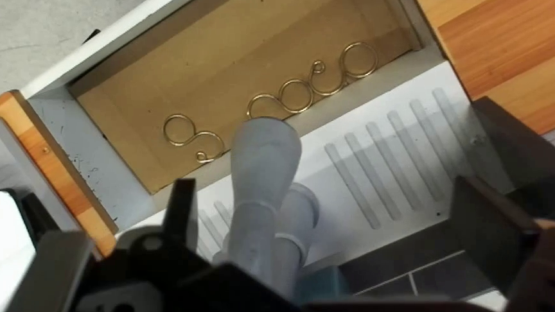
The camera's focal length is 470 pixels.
1. Need depth of the faucet seen at (264,167) from the camera. Roughly is fine. Use a full sentence.
In this image, the depth of the faucet seen at (264,167) is roughly 21 cm.
2. From this vantage point, how far off is pixel (519,35)? Roughly is fine. Use a full sentence.
Along the camera's viewing axis, pixel (519,35) is 34 cm out.
3. If I drew a straight line from pixel (62,133) to the faucet seen at (264,167), how long would it be? Roughly is fine. Use a full sentence.
The Euclidean distance from pixel (62,133) to the faucet seen at (264,167) measures 28 cm.
4. Is pixel (494,65) in front of pixel (229,198), as seen from the camera?
Yes
5. How far is pixel (474,174) from me, looking through this camera? Roughly is fine. Use a full sentence.
Pixel (474,174) sits 38 cm from the camera.
6. need distance pixel (229,198) to pixel (494,65)
Roughly is fine. Use a full sentence.
distance from pixel (229,198) to pixel (494,65) is roughly 23 cm
